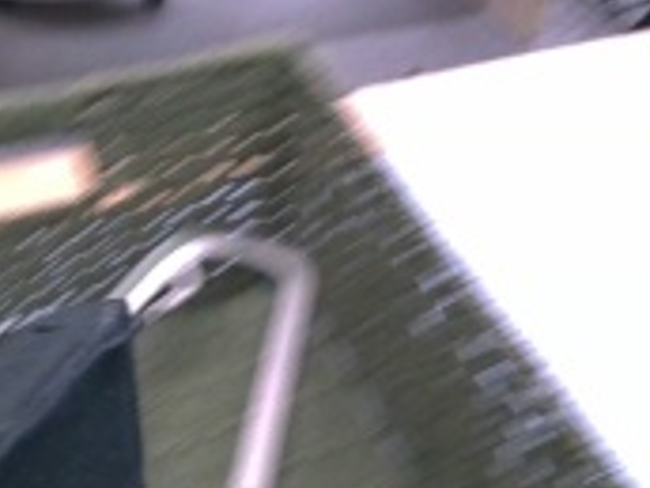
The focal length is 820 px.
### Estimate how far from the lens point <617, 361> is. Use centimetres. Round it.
37

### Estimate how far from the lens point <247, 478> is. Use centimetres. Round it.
31

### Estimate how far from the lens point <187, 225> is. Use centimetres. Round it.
36

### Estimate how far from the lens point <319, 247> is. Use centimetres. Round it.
36

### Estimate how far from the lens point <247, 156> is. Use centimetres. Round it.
36

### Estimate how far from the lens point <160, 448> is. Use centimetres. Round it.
32

